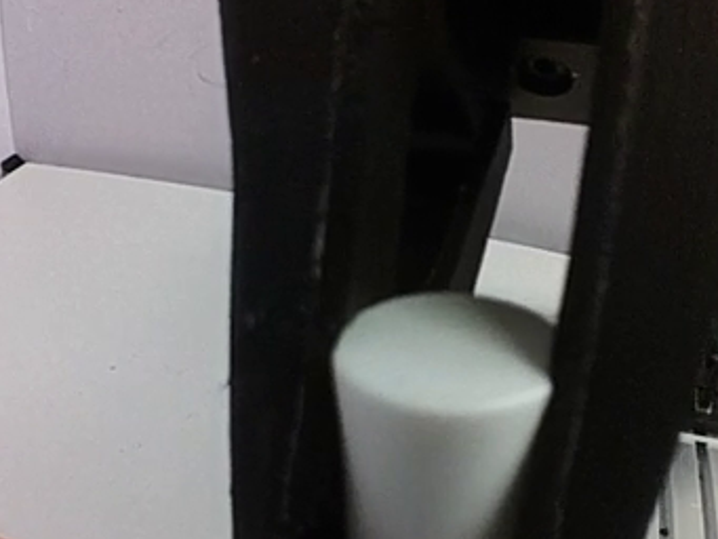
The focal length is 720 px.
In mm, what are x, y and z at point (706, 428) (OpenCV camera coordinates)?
(242, 108, 451)

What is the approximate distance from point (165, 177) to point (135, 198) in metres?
0.083

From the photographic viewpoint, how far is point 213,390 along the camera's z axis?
49.2 centimetres

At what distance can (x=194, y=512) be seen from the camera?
1.304 ft

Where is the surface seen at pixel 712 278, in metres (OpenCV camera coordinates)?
(0.020, 0.000, 0.037)

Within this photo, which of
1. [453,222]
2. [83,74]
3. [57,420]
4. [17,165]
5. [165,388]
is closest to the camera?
[453,222]

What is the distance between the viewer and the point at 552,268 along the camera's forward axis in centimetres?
65.8

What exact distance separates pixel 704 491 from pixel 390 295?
0.434m

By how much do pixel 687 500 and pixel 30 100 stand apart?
834 millimetres

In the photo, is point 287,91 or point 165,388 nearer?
point 287,91

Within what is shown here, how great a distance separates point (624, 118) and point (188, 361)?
0.506m

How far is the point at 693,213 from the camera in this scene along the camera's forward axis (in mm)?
38

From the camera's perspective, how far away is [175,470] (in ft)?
1.396

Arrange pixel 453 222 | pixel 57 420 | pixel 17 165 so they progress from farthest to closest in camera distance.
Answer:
pixel 17 165 > pixel 57 420 > pixel 453 222

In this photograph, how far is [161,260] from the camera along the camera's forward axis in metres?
0.641

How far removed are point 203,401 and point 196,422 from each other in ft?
0.067

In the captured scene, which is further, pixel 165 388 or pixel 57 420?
pixel 165 388

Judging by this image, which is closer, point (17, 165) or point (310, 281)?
point (310, 281)

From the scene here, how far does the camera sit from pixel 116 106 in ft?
2.614

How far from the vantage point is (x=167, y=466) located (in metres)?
0.427

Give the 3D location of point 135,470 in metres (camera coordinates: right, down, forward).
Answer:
(-0.142, 0.123, 0.423)

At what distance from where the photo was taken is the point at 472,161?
8.9cm
